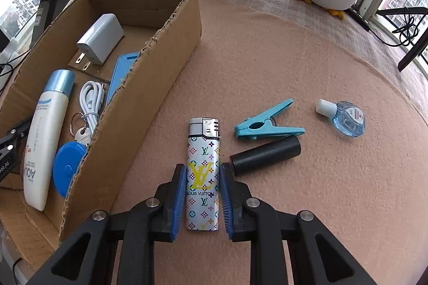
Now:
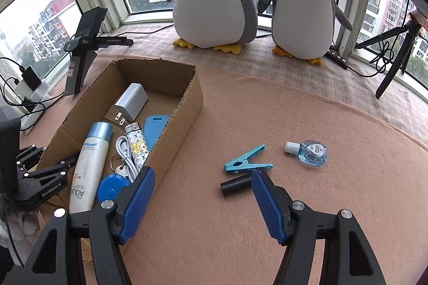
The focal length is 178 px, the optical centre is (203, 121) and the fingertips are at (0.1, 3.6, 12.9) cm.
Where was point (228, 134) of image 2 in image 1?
[237, 79]
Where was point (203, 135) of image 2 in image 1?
[200, 80]
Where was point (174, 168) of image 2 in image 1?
[156, 129]
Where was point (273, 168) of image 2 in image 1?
[304, 135]
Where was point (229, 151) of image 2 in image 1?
[241, 105]
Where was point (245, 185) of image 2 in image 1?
[268, 161]
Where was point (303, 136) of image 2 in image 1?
[336, 95]
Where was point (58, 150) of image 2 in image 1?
[12, 116]
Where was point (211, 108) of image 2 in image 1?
[213, 44]
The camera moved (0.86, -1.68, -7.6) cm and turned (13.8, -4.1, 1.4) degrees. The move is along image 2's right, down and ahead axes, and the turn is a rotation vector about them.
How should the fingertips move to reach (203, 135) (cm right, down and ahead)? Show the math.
Match in image 1: (200, 80)
Lens distortion: too large to triangulate
Depth ~ 23.0 cm
Right of the camera = (x - centre x) * depth / focal length = (203 - 203) * 23.0 / 178 = 0.0 cm
Down from the camera = (y - centre y) * depth / focal length = (135 - 121) * 23.0 / 178 = 1.8 cm
Offset = (right, down, depth) - fingertips = (0.0, 1.8, 23.0) - (0.1, 3.6, 12.9) = (-0.1, -1.8, 10.1) cm
Between the fingers? no
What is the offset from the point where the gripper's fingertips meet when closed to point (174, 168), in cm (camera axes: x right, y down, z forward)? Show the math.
Match in image 1: (156, 129)
Lens distortion: small
With the camera's turn undone = (156, 129) rotated by (-13.8, 4.1, -1.4) degrees = (169, 174)
Parallax in y = 174 - 168 = 6 px, too small to triangulate
Depth ~ 20.8 cm
Right of the camera ~ -3.5 cm
Down from the camera ~ 5.7 cm
Offset = (right, down, depth) - fingertips = (-3.5, 5.7, 20.8) - (0.1, 3.6, 12.9) = (-3.6, 2.1, 7.9) cm
Between the fingers? no
